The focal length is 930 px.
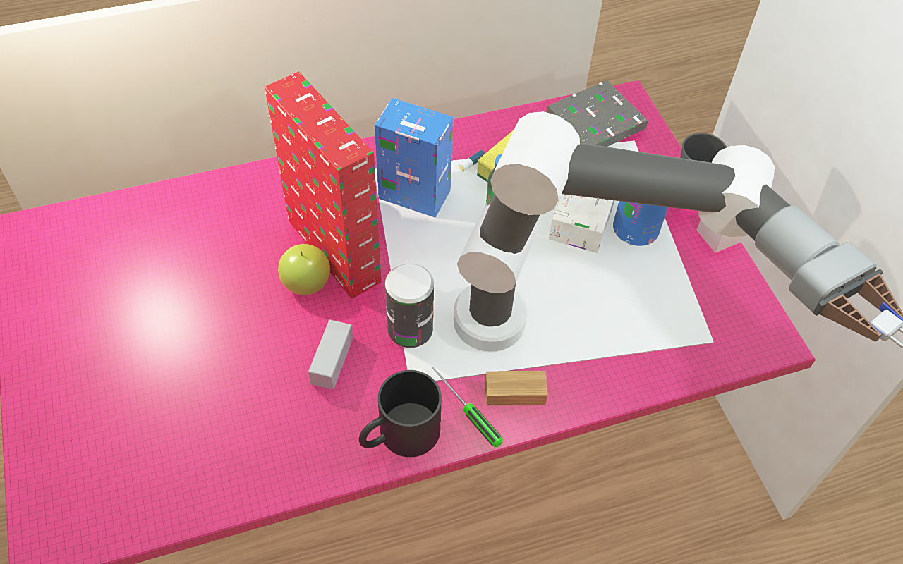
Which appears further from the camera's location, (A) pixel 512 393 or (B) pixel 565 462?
(B) pixel 565 462

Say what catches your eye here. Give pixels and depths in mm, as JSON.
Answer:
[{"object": "box", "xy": [600, 115], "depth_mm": 1597}, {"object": "charger", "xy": [888, 326], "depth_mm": 1069}]

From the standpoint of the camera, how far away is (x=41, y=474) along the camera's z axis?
1.216 m

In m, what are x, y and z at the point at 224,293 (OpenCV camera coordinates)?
(-0.338, 0.017, 1.390)

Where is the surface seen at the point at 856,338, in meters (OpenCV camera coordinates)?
(0.697, 0.098, 1.606)

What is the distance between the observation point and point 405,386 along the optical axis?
4.094 feet

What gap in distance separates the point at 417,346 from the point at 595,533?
858 mm

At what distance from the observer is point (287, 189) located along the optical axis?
1.392 meters

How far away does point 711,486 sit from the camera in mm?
2051

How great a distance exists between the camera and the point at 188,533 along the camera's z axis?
117.6 centimetres

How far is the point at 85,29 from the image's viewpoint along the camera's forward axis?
58.43 inches

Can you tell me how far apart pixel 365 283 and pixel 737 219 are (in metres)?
0.536

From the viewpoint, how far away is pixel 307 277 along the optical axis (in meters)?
1.342

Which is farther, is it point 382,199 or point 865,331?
point 382,199

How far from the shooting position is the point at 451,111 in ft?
6.201

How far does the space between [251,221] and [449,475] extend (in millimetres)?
838

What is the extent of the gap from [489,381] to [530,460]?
0.843m

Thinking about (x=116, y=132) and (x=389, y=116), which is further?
(x=116, y=132)
